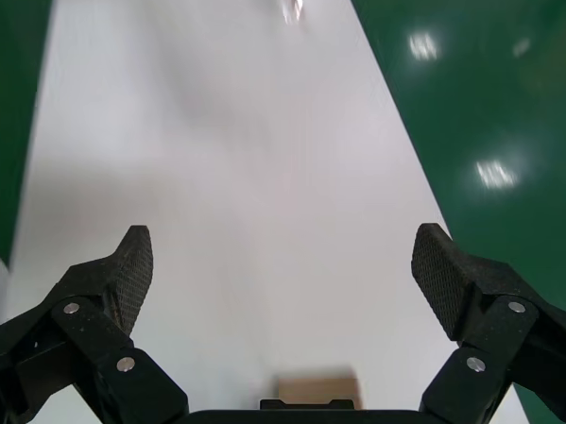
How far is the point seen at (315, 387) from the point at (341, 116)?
About 0.412 m
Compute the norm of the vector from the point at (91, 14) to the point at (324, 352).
About 0.701 m
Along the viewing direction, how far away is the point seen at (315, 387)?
About 0.467 m
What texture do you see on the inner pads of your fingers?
The pads are covered with a fine, mesh-like grid of small bumps.
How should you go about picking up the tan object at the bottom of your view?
Move so that it's fully in view and centred between your open fingers, then close them gently on its sides.
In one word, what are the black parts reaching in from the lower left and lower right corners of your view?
Gripper
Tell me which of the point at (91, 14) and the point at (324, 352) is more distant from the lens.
The point at (91, 14)
